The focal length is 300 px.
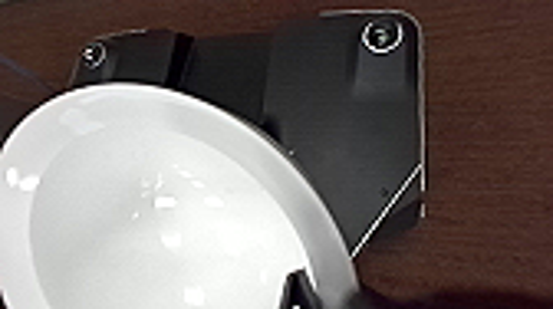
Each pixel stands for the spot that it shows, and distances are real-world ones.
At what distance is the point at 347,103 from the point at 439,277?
0.314 meters

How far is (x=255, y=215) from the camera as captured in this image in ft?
0.469

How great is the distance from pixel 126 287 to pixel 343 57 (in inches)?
15.79

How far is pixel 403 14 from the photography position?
1.434 feet

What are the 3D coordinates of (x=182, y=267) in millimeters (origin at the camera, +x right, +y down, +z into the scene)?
(-49, 60, 156)

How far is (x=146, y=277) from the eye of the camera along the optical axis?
15.8cm

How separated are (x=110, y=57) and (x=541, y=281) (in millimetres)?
866

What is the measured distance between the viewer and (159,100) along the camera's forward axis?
0.132 meters

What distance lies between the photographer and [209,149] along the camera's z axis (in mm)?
138

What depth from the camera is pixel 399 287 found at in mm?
491

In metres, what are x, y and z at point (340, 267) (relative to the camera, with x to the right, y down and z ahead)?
(0.027, 0.047, 0.123)

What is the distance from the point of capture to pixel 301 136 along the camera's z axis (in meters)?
0.429

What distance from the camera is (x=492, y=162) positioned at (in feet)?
1.518

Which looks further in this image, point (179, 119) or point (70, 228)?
point (70, 228)

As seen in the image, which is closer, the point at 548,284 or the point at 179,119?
the point at 179,119

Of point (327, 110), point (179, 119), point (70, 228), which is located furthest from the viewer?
point (327, 110)

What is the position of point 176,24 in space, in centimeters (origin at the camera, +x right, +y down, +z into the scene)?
(-22.5, -29.5, 67.2)

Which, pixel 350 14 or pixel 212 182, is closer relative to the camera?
pixel 212 182

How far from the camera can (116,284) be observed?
0.160 meters

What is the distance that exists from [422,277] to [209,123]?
1.555 ft

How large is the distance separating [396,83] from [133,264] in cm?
38.7

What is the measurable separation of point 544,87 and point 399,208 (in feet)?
1.132

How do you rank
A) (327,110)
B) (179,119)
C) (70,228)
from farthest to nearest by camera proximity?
1. (327,110)
2. (70,228)
3. (179,119)
